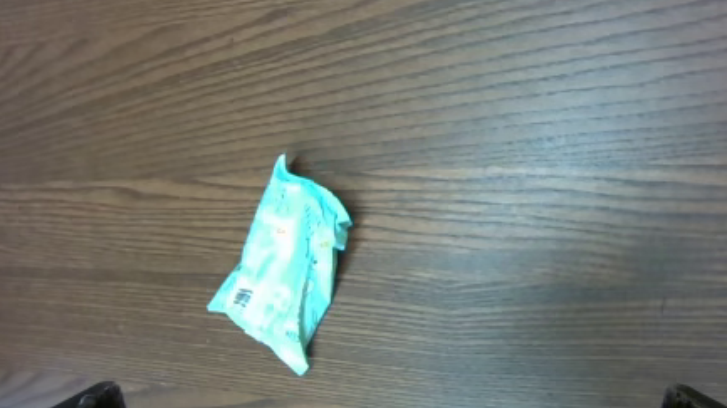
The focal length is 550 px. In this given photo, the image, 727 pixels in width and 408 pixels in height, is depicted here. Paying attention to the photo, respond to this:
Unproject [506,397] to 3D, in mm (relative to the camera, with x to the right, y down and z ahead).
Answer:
(92, 124, 343)

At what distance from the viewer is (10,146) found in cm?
49.2

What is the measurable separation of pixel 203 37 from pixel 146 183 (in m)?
0.12

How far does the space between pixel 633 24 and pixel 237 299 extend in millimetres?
307

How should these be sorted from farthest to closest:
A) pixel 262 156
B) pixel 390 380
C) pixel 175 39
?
1. pixel 175 39
2. pixel 262 156
3. pixel 390 380

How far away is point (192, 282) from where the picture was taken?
0.43 m

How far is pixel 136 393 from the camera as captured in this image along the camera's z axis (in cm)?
44.4

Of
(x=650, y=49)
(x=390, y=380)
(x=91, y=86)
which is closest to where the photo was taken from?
(x=650, y=49)

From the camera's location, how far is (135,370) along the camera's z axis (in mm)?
444

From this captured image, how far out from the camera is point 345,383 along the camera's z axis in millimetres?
381

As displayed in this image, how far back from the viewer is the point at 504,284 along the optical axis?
1.130 ft

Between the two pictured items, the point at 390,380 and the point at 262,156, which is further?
the point at 262,156

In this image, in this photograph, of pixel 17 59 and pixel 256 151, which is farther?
pixel 17 59

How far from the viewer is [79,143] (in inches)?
18.31

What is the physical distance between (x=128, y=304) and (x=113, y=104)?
0.16m

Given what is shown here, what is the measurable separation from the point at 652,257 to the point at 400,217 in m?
0.16

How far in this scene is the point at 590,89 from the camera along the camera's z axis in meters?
0.33

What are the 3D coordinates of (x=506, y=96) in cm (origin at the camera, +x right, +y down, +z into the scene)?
(9.1, -6.8, 34.5)

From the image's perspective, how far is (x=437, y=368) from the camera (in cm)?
35.9

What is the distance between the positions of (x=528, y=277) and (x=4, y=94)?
0.47 meters

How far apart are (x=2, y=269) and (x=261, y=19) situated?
12.80 inches

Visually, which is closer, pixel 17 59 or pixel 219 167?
pixel 219 167

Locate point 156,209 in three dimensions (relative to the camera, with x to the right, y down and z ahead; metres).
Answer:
(-0.162, 0.004, 0.437)
